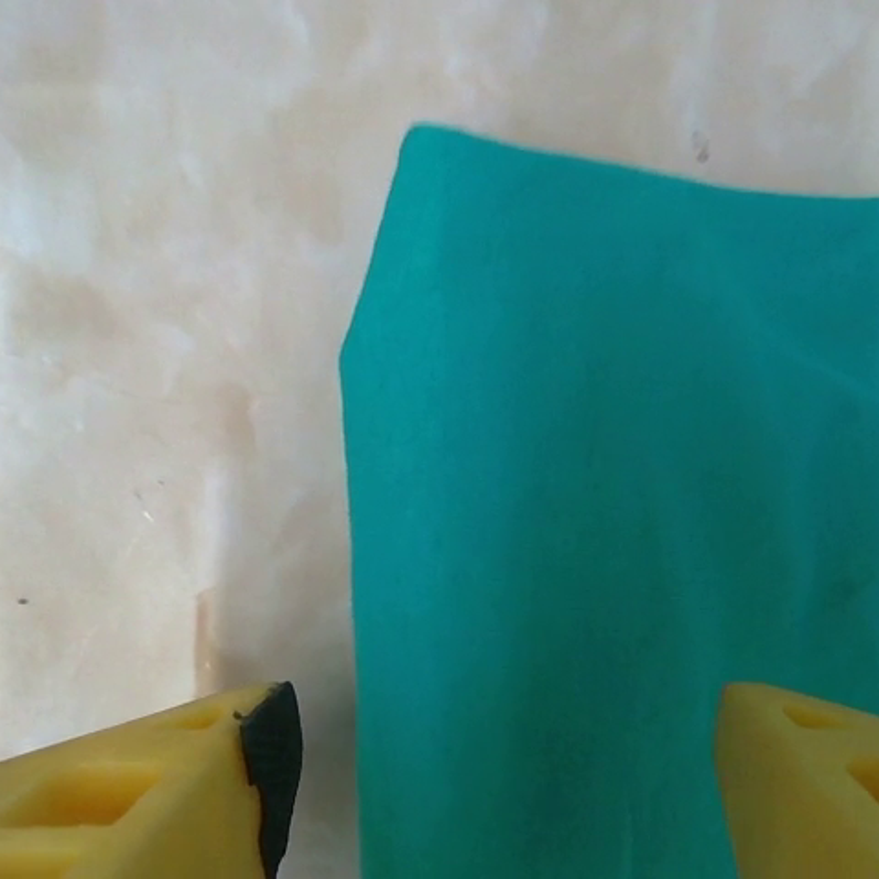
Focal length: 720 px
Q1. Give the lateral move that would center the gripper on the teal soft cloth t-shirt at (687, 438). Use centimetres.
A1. 3.4 cm to the right

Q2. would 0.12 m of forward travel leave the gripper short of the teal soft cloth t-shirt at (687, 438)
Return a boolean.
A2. false

